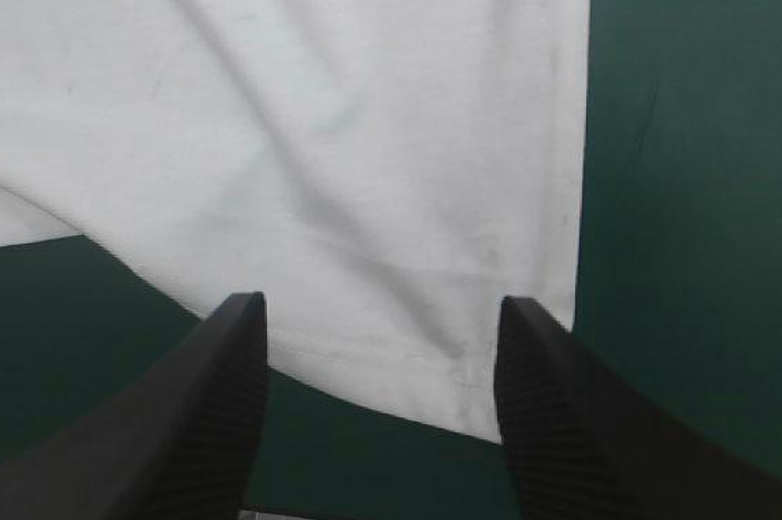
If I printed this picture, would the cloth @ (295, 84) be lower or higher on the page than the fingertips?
Higher.
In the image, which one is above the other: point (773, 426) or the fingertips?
The fingertips.
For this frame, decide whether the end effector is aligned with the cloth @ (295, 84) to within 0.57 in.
No.
